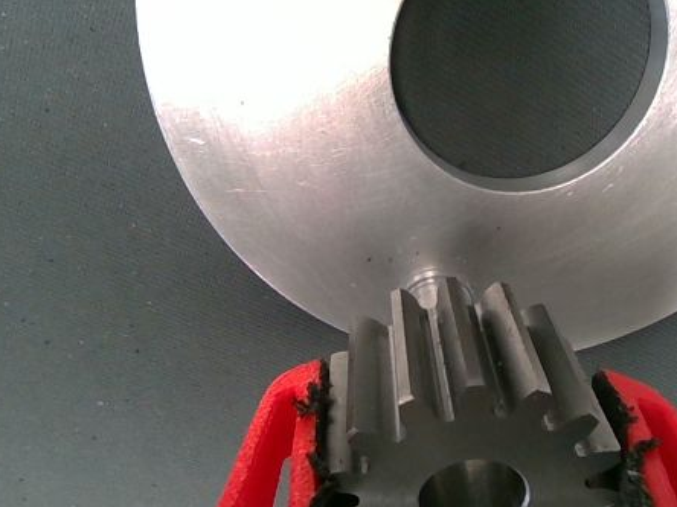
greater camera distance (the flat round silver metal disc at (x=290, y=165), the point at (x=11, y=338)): point at (x=11, y=338)
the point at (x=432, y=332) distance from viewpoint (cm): 8.4
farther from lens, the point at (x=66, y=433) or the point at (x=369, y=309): point at (x=66, y=433)
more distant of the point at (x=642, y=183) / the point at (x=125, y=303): point at (x=125, y=303)
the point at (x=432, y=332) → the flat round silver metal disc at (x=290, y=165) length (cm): 5.0
